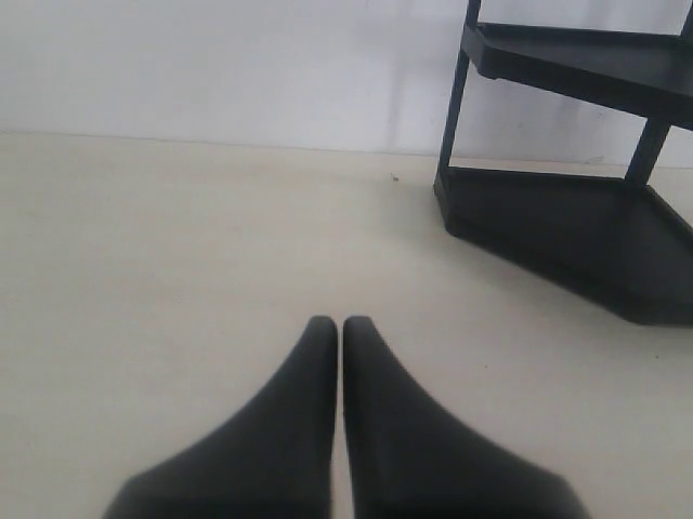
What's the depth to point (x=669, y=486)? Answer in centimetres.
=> Approximately 30.8 centimetres.
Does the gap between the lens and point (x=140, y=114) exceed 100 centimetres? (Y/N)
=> N
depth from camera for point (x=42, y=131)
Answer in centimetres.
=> Roughly 67.4 centimetres from the viewpoint.
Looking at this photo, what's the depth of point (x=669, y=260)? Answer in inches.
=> Approximately 19.0 inches.
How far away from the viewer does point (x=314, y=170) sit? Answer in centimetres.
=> Close to 63.8 centimetres.
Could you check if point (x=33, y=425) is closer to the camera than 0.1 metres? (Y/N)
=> N
